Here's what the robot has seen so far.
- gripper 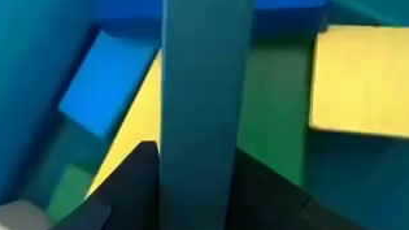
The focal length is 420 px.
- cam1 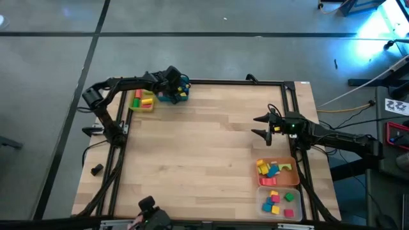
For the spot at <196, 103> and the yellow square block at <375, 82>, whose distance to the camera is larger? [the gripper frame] the yellow square block at <375, 82>
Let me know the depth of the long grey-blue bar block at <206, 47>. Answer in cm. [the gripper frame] 6.4 centimeters
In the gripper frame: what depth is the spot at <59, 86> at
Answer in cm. 15.6 centimeters
